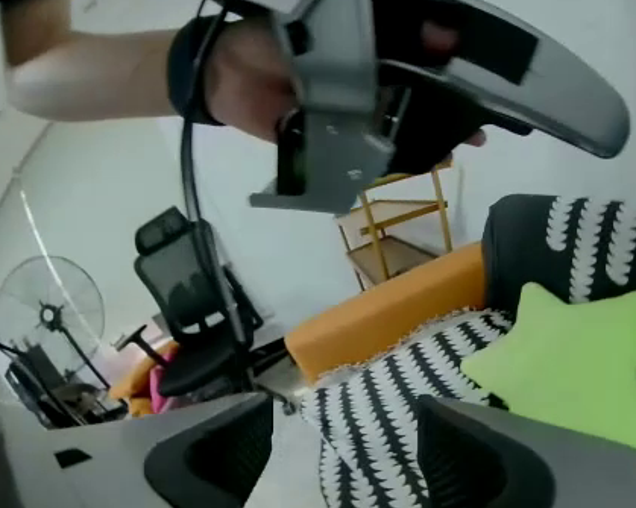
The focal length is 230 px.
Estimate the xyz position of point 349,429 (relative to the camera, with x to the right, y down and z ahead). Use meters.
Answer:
(0.059, 0.357, 0.384)

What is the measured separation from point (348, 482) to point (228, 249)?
1.378 metres

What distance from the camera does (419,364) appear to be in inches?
17.51

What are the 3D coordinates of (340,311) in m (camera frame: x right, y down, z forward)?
(0.060, 0.153, 0.593)

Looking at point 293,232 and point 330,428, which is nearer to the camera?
point 330,428

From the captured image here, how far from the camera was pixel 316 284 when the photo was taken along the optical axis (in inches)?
57.29

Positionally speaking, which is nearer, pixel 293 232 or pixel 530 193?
pixel 530 193

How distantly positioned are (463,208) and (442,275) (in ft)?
0.845

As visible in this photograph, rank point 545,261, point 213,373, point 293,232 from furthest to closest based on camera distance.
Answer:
point 293,232
point 213,373
point 545,261

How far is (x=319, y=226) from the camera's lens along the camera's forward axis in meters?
1.380

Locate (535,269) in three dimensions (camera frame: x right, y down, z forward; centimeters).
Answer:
(43.2, 1.9, 34.4)

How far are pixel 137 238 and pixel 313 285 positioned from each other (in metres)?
1.058

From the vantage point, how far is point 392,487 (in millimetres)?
240

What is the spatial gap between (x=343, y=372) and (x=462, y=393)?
1.023 ft

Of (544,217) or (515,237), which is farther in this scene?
(515,237)

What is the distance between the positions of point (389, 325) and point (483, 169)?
1.594 feet

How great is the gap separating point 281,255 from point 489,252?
1150 mm

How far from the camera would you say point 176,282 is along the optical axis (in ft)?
3.760

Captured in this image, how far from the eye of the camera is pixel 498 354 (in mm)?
282

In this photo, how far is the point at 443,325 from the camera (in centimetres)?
52.4

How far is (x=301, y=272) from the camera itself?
1.444 meters

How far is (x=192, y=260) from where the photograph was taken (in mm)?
1139

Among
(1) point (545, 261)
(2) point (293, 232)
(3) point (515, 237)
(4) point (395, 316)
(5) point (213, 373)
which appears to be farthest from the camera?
(2) point (293, 232)
